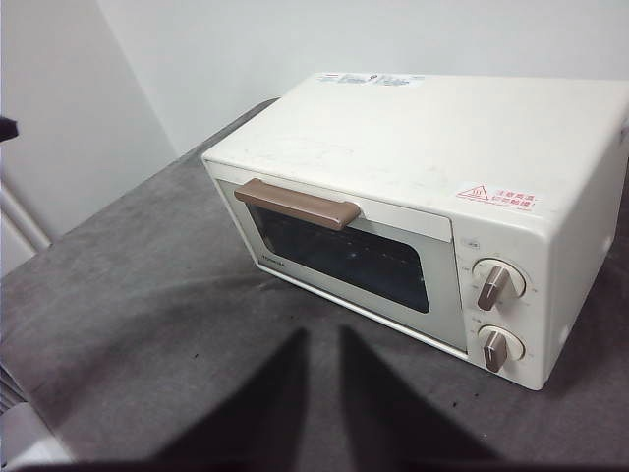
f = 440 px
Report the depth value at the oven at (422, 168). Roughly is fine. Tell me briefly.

Maybe 0.35 m.

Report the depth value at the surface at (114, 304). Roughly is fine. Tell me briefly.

Maybe 0.65 m.

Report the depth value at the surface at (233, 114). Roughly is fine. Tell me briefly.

Maybe 1.25 m.

